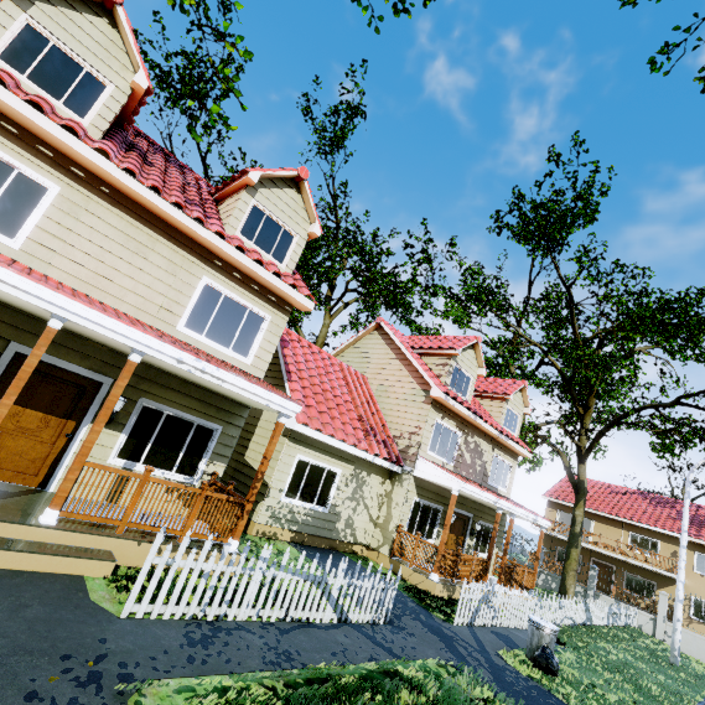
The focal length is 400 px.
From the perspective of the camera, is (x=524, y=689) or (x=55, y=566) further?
(x=524, y=689)

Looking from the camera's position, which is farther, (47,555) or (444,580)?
(444,580)

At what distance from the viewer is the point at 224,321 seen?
31.4 ft

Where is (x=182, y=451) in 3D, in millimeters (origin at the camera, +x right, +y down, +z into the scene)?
(-3820, 2215, 8956)

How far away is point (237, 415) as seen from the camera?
980 cm

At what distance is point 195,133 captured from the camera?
790 cm

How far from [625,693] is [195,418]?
12350 millimetres

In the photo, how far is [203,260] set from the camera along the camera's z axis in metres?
9.11

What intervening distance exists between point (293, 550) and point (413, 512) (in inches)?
203

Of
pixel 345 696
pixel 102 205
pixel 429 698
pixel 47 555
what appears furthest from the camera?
pixel 102 205

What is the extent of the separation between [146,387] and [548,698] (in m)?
10.1

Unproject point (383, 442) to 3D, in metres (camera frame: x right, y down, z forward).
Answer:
(1.14, 3.33, 14.81)

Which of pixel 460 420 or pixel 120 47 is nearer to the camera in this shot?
pixel 120 47

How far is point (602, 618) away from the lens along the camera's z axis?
1862 centimetres

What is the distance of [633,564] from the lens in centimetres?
3144

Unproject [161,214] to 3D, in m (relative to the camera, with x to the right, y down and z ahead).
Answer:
(-4.05, -2.93, 8.29)

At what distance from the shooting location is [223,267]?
30.9 ft

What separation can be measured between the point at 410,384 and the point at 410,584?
6.96 m

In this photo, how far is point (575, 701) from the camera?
813 cm

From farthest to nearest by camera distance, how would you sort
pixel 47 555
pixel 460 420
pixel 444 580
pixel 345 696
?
1. pixel 460 420
2. pixel 444 580
3. pixel 47 555
4. pixel 345 696

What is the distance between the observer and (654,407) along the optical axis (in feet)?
67.8

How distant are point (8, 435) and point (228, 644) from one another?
525 centimetres

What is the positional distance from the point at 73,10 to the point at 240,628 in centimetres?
1126
